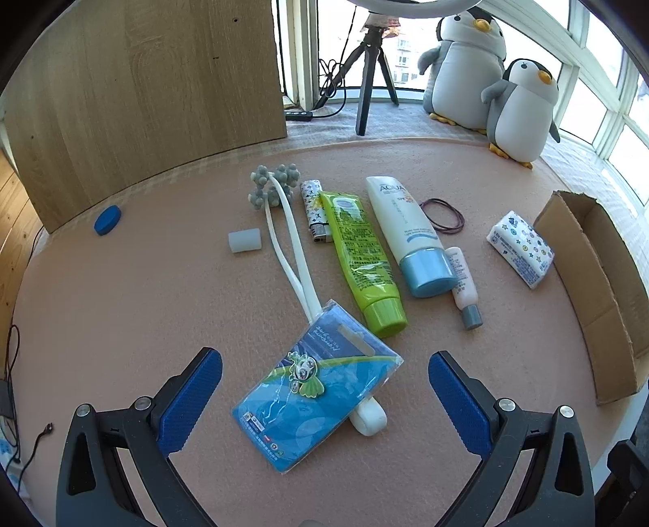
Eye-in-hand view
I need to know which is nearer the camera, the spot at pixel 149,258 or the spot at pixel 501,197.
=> the spot at pixel 149,258
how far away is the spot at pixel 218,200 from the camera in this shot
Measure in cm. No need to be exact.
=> roughly 26 cm
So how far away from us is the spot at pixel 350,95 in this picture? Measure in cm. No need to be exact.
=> roughly 41 cm
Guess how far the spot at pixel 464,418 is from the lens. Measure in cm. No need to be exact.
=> roughly 7 cm
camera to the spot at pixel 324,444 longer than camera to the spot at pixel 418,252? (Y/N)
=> N
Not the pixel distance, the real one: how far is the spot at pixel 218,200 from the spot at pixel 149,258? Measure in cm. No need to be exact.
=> roughly 11 cm
